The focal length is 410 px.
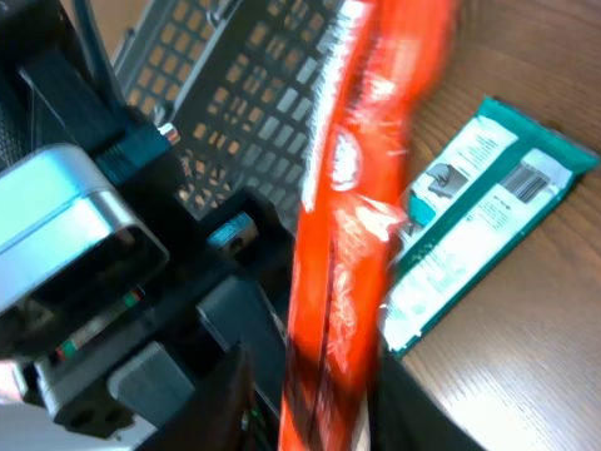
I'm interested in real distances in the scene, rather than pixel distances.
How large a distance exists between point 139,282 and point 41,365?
0.149 feet

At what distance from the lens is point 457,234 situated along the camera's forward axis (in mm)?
411

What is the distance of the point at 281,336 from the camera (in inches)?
5.01

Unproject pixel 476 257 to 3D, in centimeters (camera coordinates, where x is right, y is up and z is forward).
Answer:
(17.0, -3.1, 39.2)

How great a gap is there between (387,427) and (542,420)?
34.4cm

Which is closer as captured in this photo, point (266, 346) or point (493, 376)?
point (266, 346)

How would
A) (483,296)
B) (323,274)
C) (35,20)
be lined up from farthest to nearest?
(483,296) > (35,20) > (323,274)

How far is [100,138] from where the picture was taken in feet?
0.307

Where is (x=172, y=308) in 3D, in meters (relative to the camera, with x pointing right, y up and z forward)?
(-0.040, -0.026, 0.128)

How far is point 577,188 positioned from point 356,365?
37.2 cm

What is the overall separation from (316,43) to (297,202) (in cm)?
20.2

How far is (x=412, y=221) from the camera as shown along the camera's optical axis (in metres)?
0.453

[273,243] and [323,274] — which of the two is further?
[273,243]

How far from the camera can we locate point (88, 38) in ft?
0.453

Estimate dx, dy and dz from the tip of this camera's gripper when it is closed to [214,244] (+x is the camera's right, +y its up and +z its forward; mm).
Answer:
(-30, 28, 48)

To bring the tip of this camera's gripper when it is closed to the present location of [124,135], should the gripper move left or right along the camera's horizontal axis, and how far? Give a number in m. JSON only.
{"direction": "left", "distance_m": 0.041}

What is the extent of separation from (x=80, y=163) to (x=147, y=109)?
0.607 metres

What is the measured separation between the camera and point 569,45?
1.317ft

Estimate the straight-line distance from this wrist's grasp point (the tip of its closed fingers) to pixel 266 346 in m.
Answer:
0.032

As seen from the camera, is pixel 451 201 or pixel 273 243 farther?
pixel 451 201

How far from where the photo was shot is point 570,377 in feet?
1.072

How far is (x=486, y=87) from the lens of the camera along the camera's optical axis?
0.455m

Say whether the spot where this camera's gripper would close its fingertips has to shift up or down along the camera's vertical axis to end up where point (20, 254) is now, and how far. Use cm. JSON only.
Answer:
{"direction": "up", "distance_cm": 2.9}

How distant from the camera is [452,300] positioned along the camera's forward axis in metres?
0.403

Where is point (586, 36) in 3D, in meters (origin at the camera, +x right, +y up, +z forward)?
(0.279, 0.184, 0.391)

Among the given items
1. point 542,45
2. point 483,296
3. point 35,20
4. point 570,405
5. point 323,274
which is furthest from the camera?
point 542,45

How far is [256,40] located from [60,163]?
336 mm
